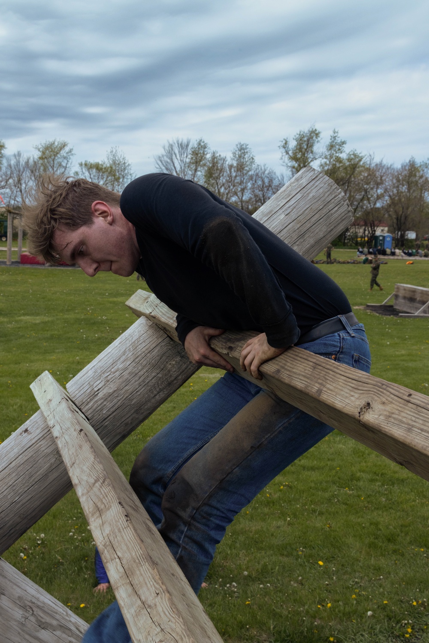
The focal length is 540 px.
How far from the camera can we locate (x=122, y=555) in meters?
1.23

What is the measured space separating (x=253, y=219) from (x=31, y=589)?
1781 mm

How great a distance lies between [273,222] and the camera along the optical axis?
245 centimetres

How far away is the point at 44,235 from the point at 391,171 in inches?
2674

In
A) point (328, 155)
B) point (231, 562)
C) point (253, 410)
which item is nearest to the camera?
point (253, 410)

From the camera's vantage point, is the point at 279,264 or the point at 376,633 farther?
the point at 376,633

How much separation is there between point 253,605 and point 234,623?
0.82 feet

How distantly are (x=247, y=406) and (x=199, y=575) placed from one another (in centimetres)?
66

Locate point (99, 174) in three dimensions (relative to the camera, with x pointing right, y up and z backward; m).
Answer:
(-11.53, 14.75, -54.47)

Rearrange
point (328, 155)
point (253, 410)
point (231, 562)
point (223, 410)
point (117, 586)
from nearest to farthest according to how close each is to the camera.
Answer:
point (117, 586) < point (253, 410) < point (223, 410) < point (231, 562) < point (328, 155)

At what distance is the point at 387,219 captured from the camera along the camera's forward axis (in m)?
68.4

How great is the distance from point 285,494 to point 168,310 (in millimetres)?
3733

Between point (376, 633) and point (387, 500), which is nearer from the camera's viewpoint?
point (376, 633)

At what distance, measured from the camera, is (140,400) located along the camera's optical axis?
247 centimetres

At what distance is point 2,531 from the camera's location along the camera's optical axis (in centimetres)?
227

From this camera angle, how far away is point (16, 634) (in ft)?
7.12

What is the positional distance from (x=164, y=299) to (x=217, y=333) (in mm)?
279

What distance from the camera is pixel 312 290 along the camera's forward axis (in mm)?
2057

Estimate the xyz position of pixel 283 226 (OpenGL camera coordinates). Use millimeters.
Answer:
(310, 428, -2449)

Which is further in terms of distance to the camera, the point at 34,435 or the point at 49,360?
the point at 49,360

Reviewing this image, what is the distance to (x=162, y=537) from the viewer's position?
1.99m

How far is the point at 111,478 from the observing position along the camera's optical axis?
1.55 metres

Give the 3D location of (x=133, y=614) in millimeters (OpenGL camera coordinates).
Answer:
(-163, -588, -1089)
